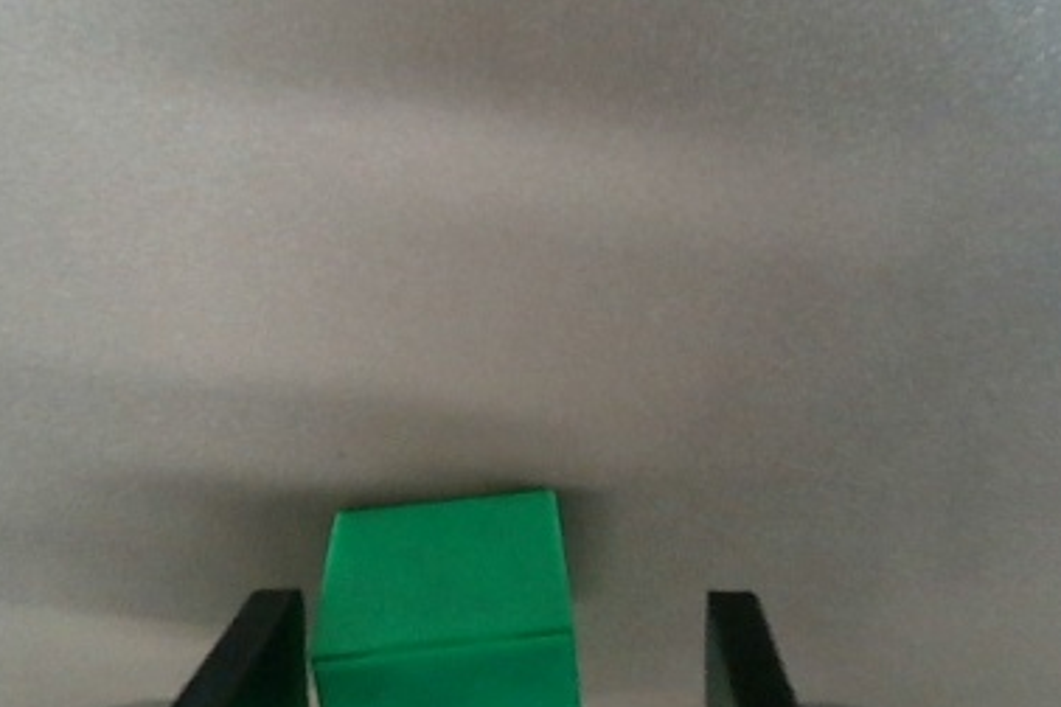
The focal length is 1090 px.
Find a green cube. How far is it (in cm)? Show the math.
Position in the image: (447, 671)
Opposite edges: (319, 687), (576, 655)
Size in pixels = √((576 − 319)² + (687 − 655)²) = 259 px
Physical size ≈ 3.2 cm
Depth = focal length × physical size / size in pixels = 1090 × 3.2 / 259 = 13.5 cm
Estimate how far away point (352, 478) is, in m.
0.163
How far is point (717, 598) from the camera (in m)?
0.153
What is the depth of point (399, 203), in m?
0.150
